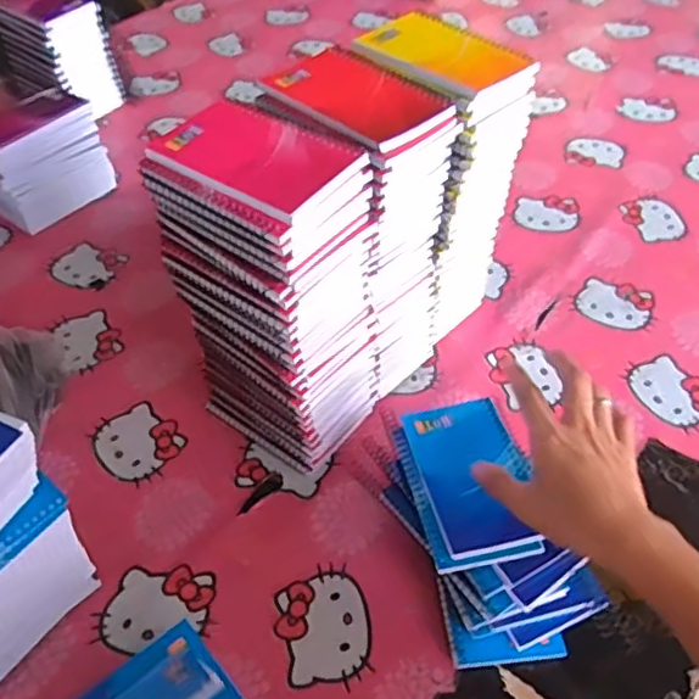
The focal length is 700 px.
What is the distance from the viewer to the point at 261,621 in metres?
0.548

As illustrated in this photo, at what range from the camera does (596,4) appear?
1337mm

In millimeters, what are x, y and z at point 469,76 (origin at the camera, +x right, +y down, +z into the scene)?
(95, -218, 560)

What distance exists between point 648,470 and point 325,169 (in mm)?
414

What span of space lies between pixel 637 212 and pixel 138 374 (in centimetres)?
64.3

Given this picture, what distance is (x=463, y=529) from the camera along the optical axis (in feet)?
1.704

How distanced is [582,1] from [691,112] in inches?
16.80

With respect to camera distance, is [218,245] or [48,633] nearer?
[218,245]

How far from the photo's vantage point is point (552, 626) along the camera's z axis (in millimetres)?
525

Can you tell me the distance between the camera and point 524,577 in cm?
51.4

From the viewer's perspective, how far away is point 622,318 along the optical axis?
76.7cm

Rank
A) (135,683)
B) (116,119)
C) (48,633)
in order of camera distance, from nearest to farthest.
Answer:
(135,683) → (48,633) → (116,119)

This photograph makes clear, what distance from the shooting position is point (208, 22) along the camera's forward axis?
130.7cm

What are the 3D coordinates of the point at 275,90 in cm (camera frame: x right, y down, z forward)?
(-5.6, -19.6, 53.3)

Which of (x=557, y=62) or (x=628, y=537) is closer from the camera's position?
(x=628, y=537)

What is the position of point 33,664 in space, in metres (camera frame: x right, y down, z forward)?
(-0.238, 0.237, 0.530)

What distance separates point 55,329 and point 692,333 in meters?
0.689

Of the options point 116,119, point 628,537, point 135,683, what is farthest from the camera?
point 116,119

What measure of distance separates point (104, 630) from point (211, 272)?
0.951 ft

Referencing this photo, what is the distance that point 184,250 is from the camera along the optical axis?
518mm

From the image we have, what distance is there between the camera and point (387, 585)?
1.865 ft

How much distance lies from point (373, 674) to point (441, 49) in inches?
19.58

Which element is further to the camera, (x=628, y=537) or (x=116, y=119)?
(x=116, y=119)
